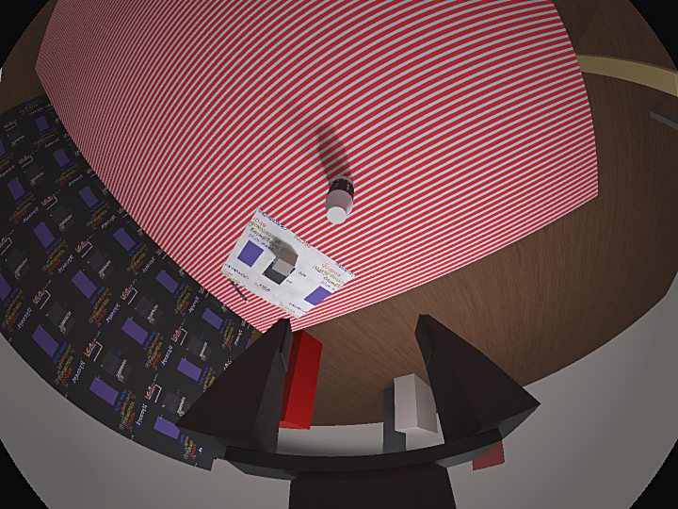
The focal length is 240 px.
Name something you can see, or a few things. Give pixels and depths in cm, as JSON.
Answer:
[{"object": "pen", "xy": [238, 291], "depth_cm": 66.5}, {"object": "bottle", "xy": [339, 199], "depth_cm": 36.5}, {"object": "cube", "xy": [284, 262], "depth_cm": 52.4}]

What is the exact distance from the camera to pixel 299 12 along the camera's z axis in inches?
9.52

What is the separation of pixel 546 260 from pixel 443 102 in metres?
1.551

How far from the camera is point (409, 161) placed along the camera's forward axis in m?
0.399

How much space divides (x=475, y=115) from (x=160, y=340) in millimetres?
1025

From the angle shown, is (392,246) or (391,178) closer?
(391,178)

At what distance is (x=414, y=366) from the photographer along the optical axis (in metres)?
2.162

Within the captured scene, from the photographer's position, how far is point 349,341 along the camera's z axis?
1.914 m

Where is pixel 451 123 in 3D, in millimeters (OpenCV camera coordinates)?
(196, -227, 343)

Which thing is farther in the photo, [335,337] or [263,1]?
[335,337]

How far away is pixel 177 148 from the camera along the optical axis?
1.323 feet

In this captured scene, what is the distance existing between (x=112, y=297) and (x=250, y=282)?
0.491m

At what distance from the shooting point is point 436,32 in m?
0.244

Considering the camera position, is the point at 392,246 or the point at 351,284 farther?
the point at 351,284

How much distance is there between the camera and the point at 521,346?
1.907 metres

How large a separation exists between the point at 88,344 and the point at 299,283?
2.266 ft

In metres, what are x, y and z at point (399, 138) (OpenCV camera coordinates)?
(0.105, -0.202, 0.374)

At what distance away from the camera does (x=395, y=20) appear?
241 mm
